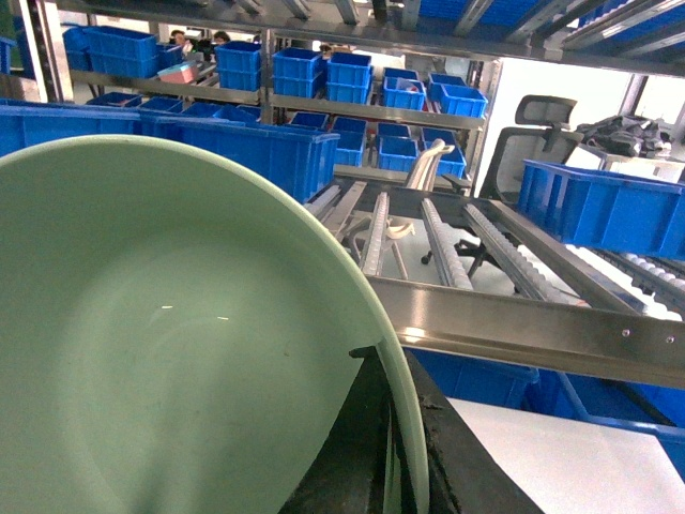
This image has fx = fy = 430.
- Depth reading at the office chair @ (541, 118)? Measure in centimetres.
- 183.0 cm
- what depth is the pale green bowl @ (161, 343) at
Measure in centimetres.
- 12.3 cm
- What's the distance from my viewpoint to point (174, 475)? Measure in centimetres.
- 11.6 cm
